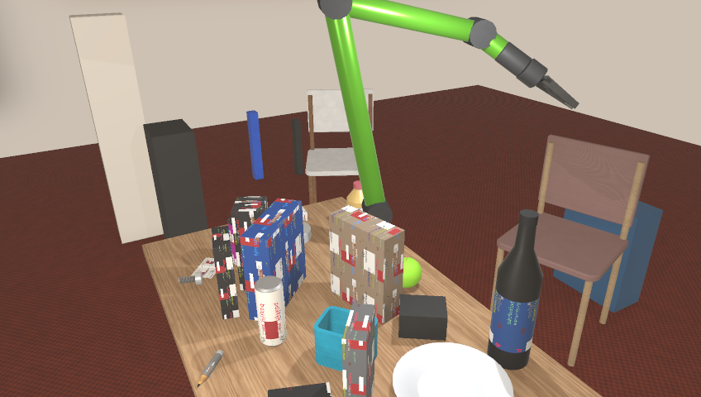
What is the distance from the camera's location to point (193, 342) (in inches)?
39.75

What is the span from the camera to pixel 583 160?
2259 millimetres

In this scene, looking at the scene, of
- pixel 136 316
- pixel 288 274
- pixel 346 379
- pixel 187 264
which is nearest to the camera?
pixel 346 379

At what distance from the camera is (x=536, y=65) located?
1.189 metres

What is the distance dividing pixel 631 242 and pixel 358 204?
1.616 meters

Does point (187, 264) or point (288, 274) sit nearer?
point (288, 274)

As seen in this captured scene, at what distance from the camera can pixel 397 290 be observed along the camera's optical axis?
1.049 metres

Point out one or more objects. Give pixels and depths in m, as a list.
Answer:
- card (207, 268): 1.253 m
- can (270, 310): 0.957 m
- box (366, 260): 1.026 m

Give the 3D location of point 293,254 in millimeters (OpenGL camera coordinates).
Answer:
(-126, -122, -1115)

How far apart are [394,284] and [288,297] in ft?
0.795

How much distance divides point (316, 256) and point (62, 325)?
181.5 cm

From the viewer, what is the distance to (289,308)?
3.632 ft

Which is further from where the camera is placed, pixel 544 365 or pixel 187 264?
pixel 187 264

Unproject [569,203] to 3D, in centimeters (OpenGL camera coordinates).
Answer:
(101.8, -2.5, -236.5)

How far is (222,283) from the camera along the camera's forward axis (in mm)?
1038

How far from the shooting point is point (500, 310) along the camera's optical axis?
2.946ft

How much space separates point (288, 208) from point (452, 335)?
429 mm

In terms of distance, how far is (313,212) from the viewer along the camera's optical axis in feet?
5.018
